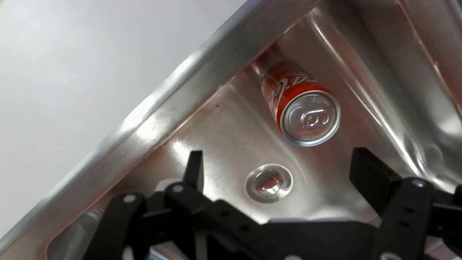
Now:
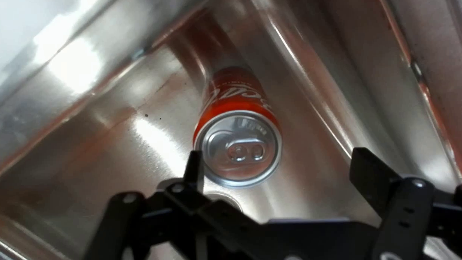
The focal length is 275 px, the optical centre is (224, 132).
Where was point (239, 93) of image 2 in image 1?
[305, 80]
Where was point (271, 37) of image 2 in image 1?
[314, 35]
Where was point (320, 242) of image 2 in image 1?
on the gripper
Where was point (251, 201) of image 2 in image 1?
[299, 167]
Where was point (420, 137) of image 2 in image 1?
[435, 98]
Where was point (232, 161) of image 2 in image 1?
[306, 126]
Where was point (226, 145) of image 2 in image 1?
[302, 116]
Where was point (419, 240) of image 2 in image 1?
on the gripper
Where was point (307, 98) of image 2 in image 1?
[342, 79]
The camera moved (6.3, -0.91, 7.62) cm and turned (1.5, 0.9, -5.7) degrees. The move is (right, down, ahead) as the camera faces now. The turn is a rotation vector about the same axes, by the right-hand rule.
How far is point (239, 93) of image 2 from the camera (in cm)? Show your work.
In image 1: (305, 80)
Lens distortion: small
Corrected for the turn = (305, 80) rotated by (-1.5, -0.9, 5.7) degrees = (304, 96)
Disparity in x = 304 − 239 = 65 px
Pixels from centre = 304 − 224 = 80 px
Depth = (focal length × move right − pixels from centre × move ahead) / disparity = (275 × 6.3 − 80 × 7.62) / 65 = (1732.5 − 609.6) / 65 = 1122.9 / 65 = 17.3 cm
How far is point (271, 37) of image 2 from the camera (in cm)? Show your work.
In image 1: (314, 35)
Lens distortion: small
Corrected for the turn = (314, 35) rotated by (-1.5, -0.9, 5.7) degrees = (317, 53)
Disparity in x = 317 − 271 = 46 px
Pixels from centre = 317 − 224 = 93 px
Depth = (focal length × move right − pixels from centre × move ahead) / disparity = (275 × 6.3 − 93 × 7.62) / 46 = (1732.5 − 708.66) / 46 = 1023.84 / 46 = 22.3 cm
